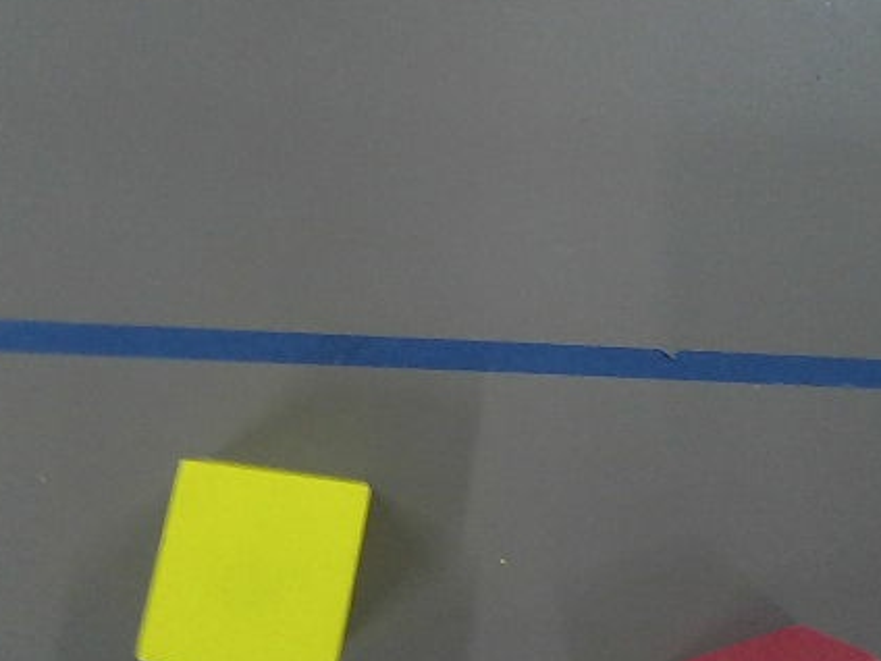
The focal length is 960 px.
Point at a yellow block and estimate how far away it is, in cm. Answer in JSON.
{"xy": [262, 543], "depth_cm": 24.1}
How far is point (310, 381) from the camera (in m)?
0.296
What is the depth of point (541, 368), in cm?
30.5
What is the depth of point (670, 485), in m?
0.304
